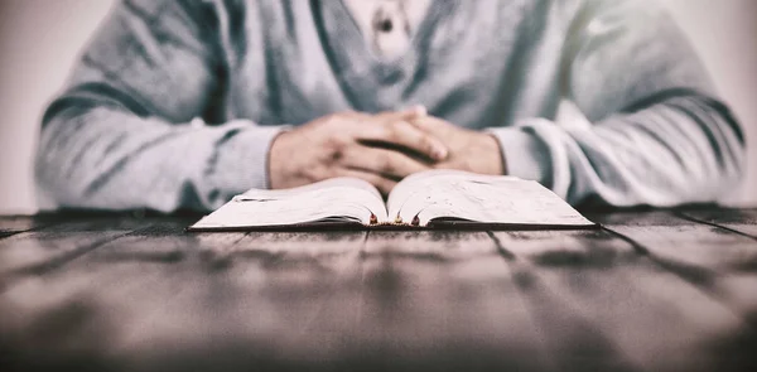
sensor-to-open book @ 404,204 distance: 51.5 cm.
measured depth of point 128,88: 70.7 cm.
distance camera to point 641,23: 74.0 cm.
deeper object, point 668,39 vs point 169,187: Point 668,39.
